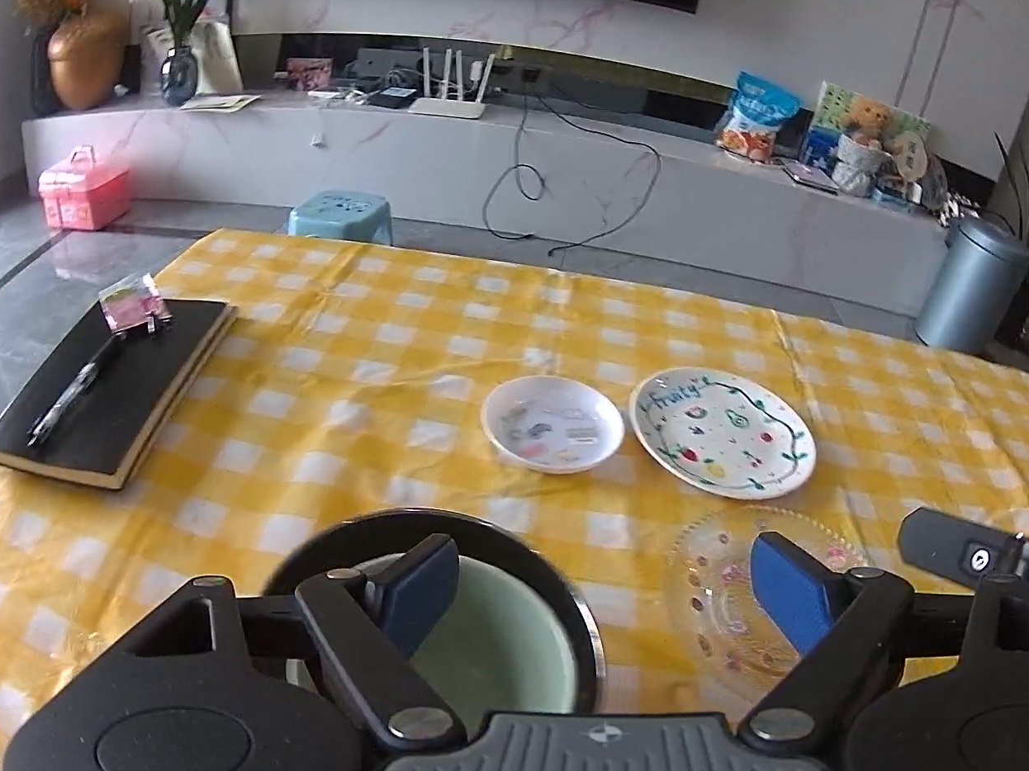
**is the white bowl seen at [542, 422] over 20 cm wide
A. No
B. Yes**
A

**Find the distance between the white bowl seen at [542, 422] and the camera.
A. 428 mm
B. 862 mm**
A

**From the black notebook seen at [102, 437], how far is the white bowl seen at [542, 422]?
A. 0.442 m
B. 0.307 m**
B

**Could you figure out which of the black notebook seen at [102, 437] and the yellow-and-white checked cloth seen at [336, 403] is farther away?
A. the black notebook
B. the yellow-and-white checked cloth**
B

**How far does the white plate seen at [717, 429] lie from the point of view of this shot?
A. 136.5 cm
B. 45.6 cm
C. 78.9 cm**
B

